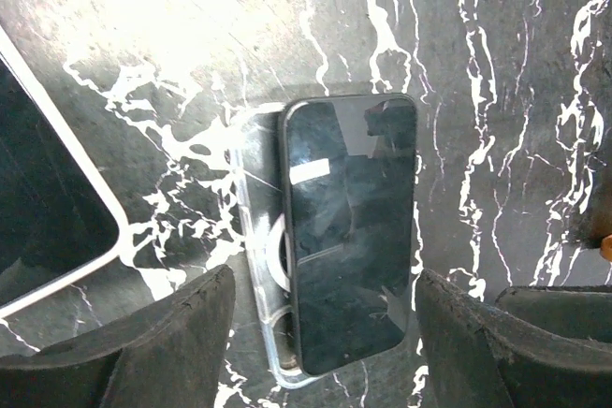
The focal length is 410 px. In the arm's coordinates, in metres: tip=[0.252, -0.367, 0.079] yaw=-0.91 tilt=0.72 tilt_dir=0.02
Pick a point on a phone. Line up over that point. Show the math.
Phone: pixel (346, 135)
Where the gripper would land: (267, 229)
Error right in the picture: about 0.035 m
Error up in the picture: about 0.046 m
Picture right, in the arm's axes = (cos(yaw), sin(yaw)) = (cos(-0.91), sin(-0.91)) = (0.614, -0.790)
Picture up, in the arm's axes = (-sin(yaw), cos(yaw)) = (0.790, 0.614)
Move = error right * picture right + error up * picture up = 0.035 * (0.614, -0.790) + 0.046 * (0.790, 0.614) = (0.058, 0.001) m
Target = tip + move = (0.252, -0.367) + (0.058, 0.001) = (0.310, -0.366) m
Length of the move = sqrt(0.058^2 + 0.001^2) = 0.058 m
Lined up before moving (within 0.02 m)? 0.058 >= 0.02, so no
